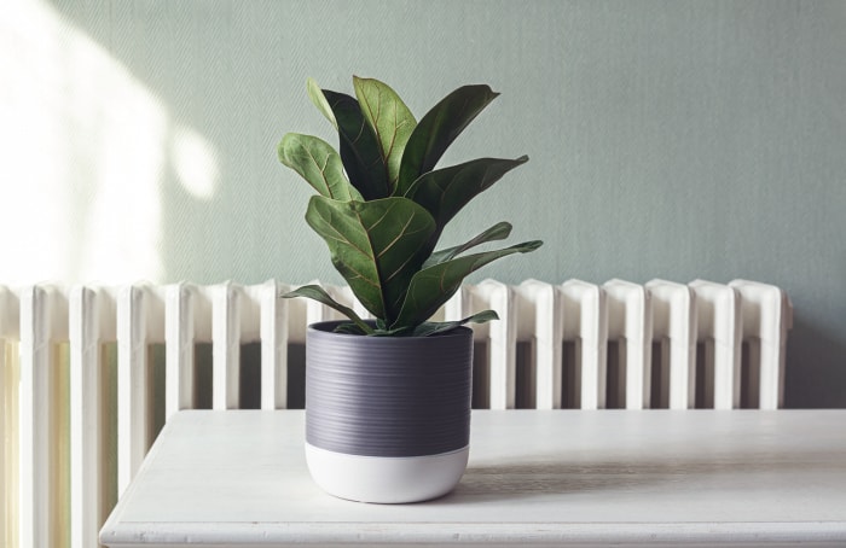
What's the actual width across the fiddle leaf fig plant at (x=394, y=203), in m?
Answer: approx. 0.236 m
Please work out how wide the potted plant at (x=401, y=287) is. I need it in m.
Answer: approx. 0.230 m
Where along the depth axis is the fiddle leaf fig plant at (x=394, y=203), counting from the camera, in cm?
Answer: approx. 109.1 cm
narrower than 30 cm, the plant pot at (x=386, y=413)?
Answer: yes
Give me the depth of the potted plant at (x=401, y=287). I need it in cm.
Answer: approx. 117.2 cm
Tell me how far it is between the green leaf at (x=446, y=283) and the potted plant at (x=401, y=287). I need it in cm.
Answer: approx. 4.8 cm
